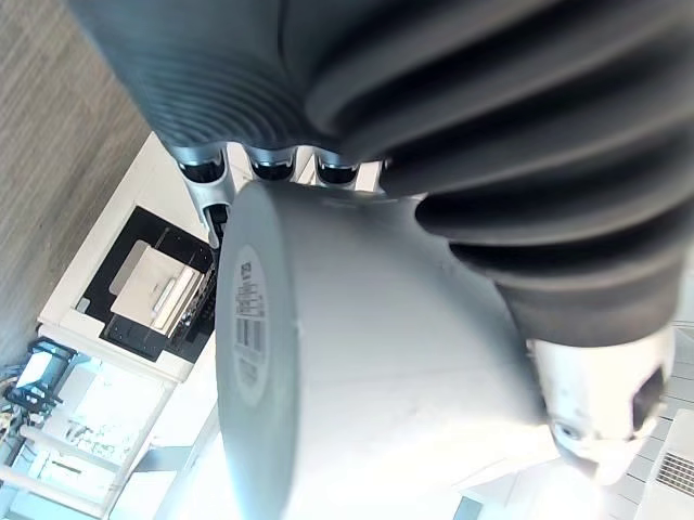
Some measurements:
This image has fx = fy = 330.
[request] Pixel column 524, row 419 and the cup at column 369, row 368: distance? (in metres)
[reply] 0.045 m
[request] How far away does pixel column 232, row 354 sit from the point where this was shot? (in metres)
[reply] 0.100 m
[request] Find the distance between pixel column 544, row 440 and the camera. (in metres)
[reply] 0.086 m
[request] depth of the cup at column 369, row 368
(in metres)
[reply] 0.067 m
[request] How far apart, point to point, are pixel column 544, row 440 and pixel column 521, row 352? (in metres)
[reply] 0.026 m
